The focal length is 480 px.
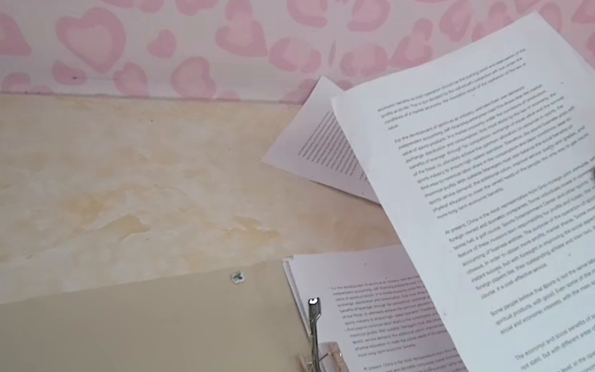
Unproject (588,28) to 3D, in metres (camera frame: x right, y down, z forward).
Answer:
(0.504, -0.253, 0.778)

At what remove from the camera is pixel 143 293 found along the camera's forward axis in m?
0.43

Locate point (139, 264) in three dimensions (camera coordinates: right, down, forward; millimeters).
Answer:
(-137, 68, 459)

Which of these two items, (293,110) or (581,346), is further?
(293,110)

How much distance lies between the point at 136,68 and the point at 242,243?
0.998ft

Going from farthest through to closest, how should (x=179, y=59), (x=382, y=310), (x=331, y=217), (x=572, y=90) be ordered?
(x=179, y=59) > (x=331, y=217) > (x=382, y=310) > (x=572, y=90)

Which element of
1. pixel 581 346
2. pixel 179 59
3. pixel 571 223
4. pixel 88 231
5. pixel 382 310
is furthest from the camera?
pixel 179 59

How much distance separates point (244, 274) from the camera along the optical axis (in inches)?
18.19

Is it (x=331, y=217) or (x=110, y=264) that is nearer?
(x=110, y=264)

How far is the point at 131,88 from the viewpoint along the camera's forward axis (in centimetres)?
68.9

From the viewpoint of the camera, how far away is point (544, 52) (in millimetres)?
399

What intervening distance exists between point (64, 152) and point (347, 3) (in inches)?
15.48

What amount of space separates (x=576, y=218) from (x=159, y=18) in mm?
533

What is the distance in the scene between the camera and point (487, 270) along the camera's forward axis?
1.013 feet

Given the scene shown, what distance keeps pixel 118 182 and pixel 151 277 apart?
133 mm

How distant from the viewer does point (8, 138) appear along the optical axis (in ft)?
1.88

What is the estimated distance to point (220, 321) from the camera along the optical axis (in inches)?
16.49

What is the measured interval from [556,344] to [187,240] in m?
0.34

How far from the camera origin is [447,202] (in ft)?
1.12

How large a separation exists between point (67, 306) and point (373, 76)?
0.52m

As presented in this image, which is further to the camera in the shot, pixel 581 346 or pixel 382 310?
pixel 382 310

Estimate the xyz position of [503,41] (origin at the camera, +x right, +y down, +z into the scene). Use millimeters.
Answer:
(185, -120, 412)

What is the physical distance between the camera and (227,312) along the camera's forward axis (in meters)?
0.43
